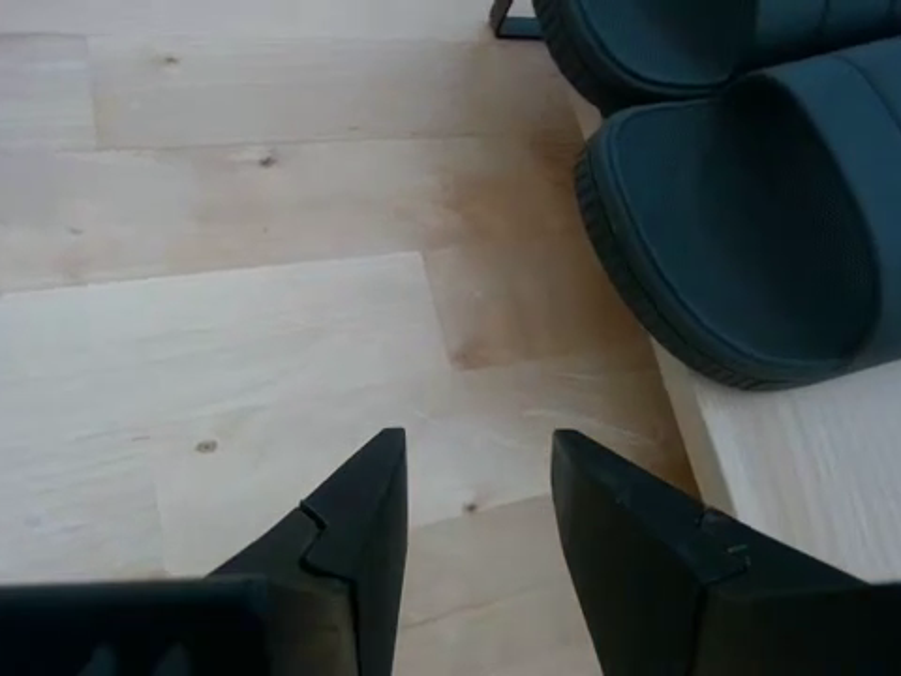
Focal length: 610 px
Sideways adjustment for the black slide near (802, 203)?
Answer: 96mm to the right
In the wrist cam, what up/down offset separates the end effector's pointing axis from the black slide near (802, 203)?
Answer: 35mm up
How much more must the gripper move forward for its fingers to be level with the black slide near (802, 203)?
Answer: 78mm
